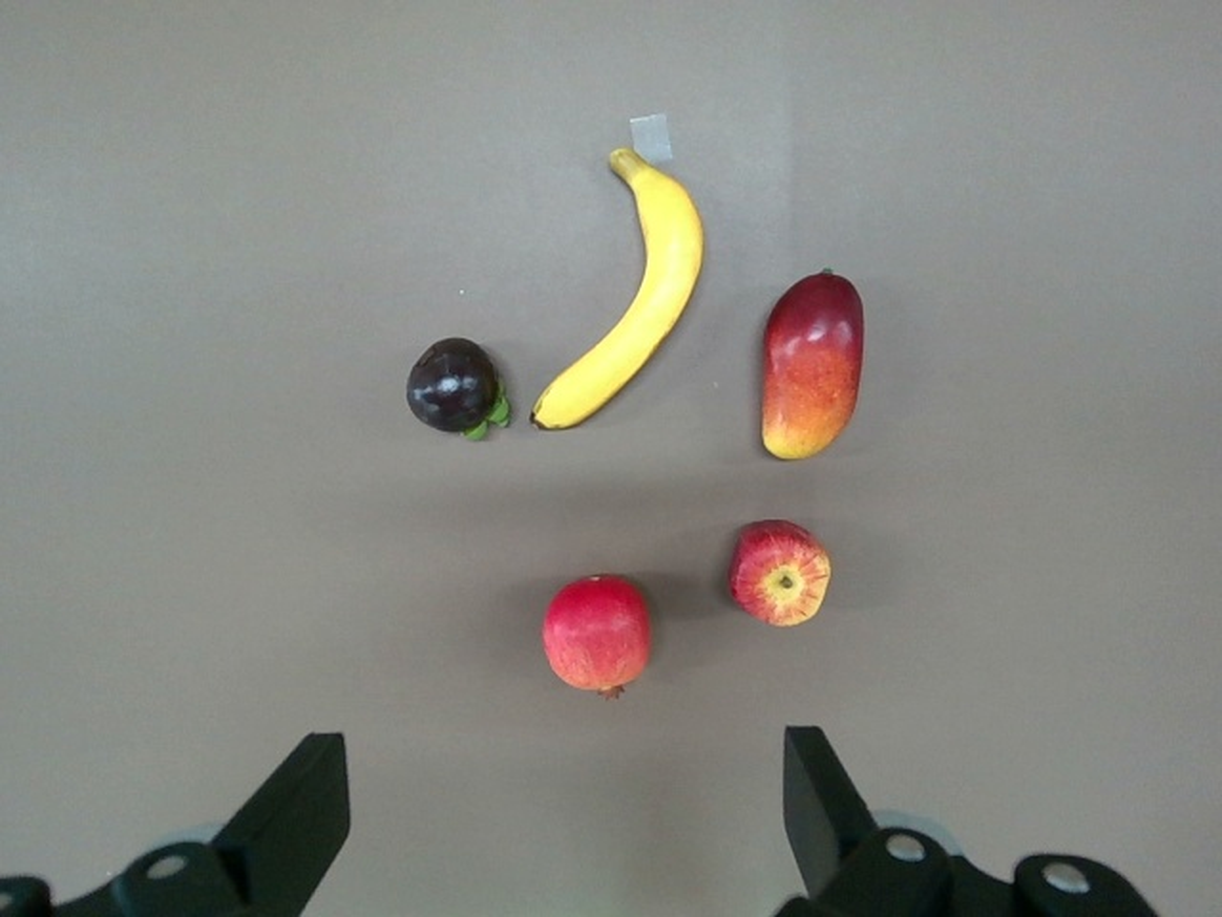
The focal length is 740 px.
Question: If a banner gradually covered the image from the bottom up, which of the banana at 673,230 or the pomegranate at 596,621 would be hidden first?
Answer: The pomegranate.

Question: To slide the apple at 783,564 horizontally in the image until it touches the pomegranate at 596,621, which way does the apple at 783,564 move, left or right?
Answer: Left.

Question: If I tell a helper to swap the pomegranate at 596,621 with the apple at 783,564, in which direction would they carry the pomegranate at 596,621 across the image, right or left?
Answer: Right.

Question: With pixel rows counted downward from the top edge, which has the smaller row number, the apple at 783,564 or the banana at 673,230?
Answer: The banana.

